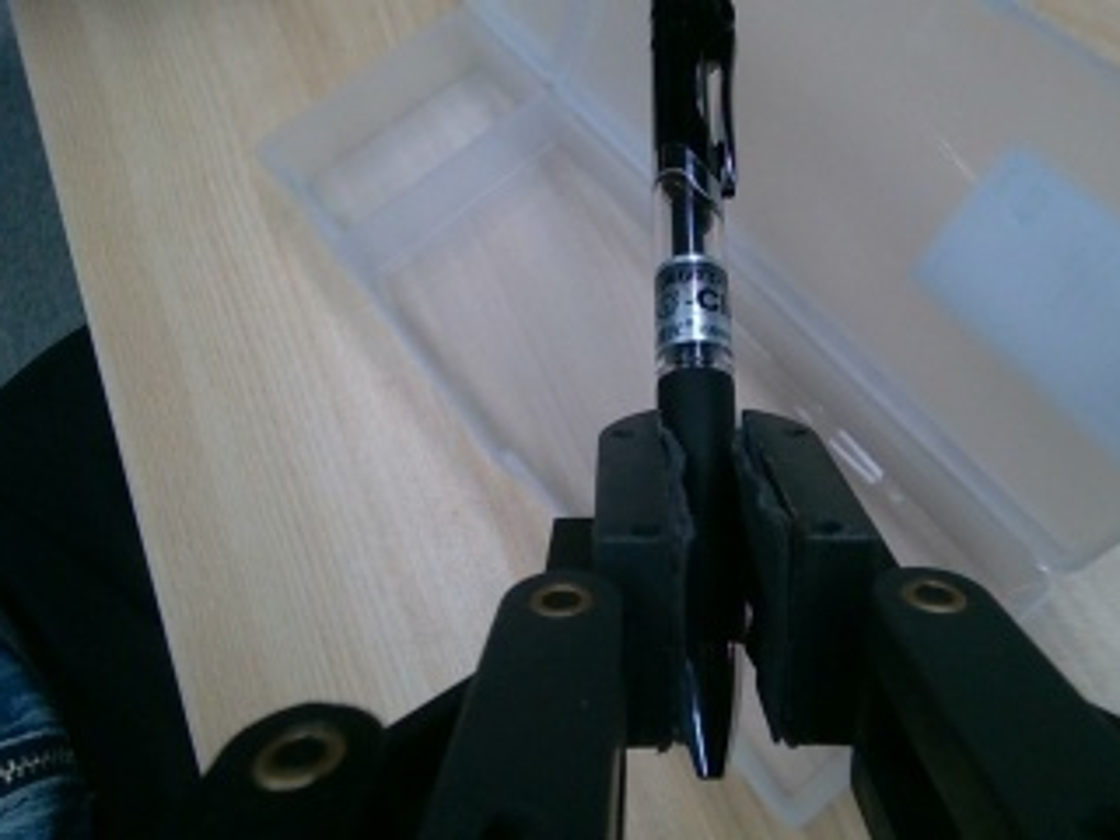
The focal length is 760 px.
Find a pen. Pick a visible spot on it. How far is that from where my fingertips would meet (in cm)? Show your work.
Where the fingertips would meet: at (699, 464), depth ~ 11.2 cm
Pen: at (687, 131), depth ~ 11.7 cm
Forward = object depth - fingertip depth = 11.7 - 11.2 = 0.5 cm
Right of the fingertips ~ -0.1 cm
Down from the fingertips ~ -5.1 cm
Total distance = sqrt(forward**2 + right**2 + down**2) = sqrt(0.5**2 + (-0.1)**2 + (-5.1)**2) = 5.1 cm
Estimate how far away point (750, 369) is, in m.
0.19
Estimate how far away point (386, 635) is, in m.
0.18
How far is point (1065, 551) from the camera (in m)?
0.17
